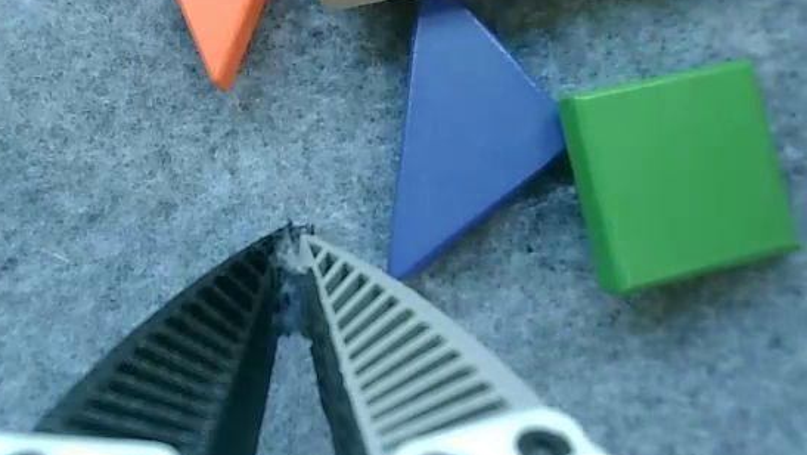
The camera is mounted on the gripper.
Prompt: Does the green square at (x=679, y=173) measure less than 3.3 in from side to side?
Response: yes

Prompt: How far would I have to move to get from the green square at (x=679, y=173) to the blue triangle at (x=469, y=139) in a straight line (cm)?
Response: 3.5 cm

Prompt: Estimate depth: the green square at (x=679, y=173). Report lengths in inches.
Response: 4.4 in

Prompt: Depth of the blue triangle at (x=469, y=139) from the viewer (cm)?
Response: 12.5 cm

